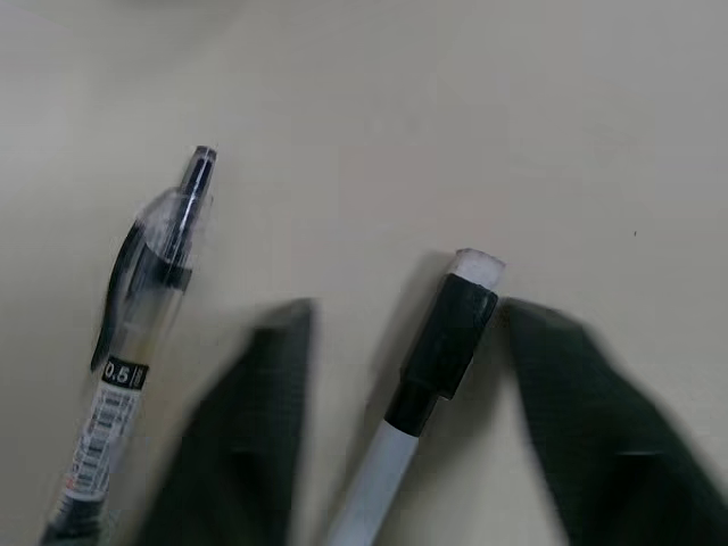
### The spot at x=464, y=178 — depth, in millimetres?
93 mm

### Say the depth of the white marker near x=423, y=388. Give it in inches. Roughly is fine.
3 in

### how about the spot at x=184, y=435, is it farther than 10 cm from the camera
no

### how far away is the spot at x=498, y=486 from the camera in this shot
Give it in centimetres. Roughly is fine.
9 cm

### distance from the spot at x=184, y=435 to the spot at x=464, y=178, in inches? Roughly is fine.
3 in

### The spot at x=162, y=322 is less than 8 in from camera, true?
yes

